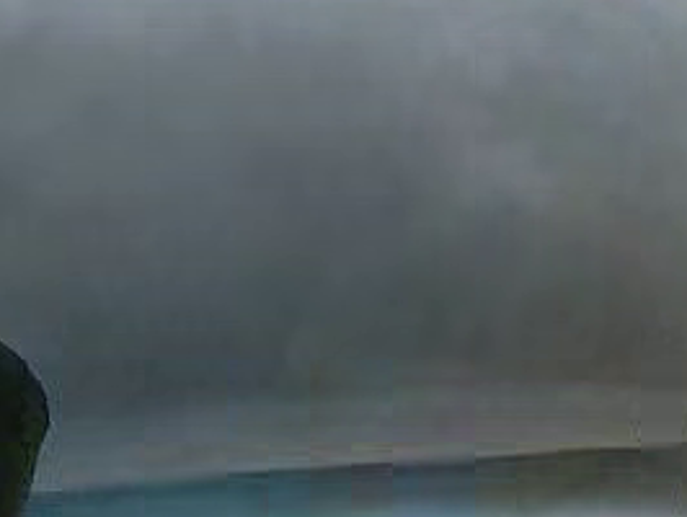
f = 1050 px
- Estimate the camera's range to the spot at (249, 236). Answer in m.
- Approx. 0.228 m
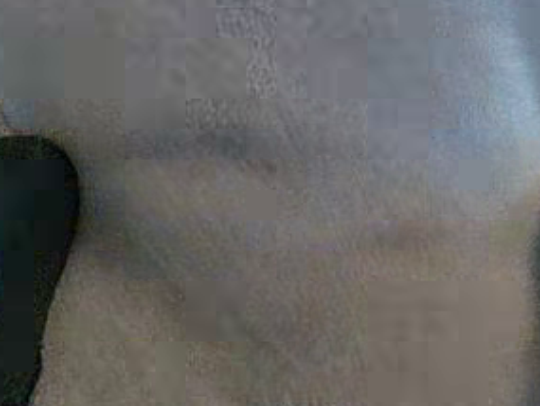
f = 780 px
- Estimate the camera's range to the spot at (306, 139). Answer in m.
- Approx. 0.087 m
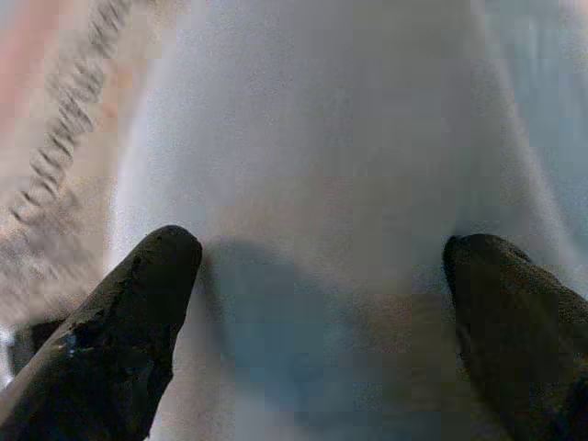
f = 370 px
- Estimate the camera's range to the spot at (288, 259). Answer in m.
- Approx. 0.101 m
